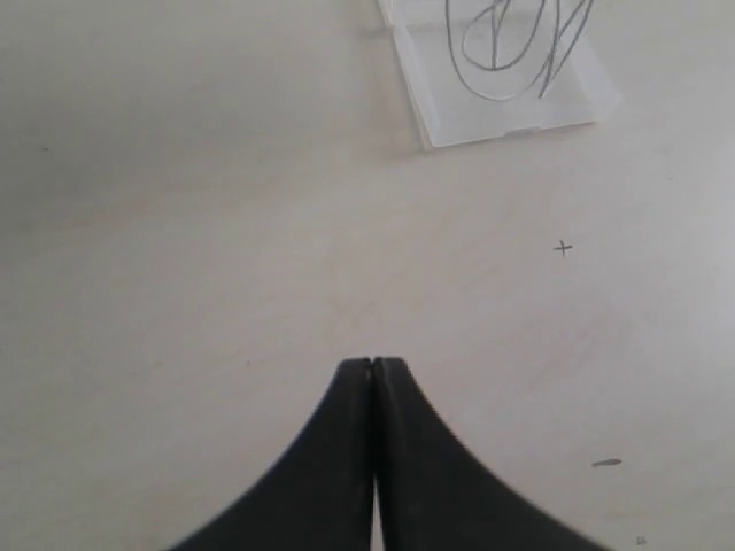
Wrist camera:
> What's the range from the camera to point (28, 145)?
around 0.302 meters
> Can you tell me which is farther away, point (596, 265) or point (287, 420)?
point (596, 265)
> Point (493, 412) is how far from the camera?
around 0.260 meters
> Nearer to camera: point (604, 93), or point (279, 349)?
point (279, 349)
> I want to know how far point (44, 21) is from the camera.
around 0.340 meters
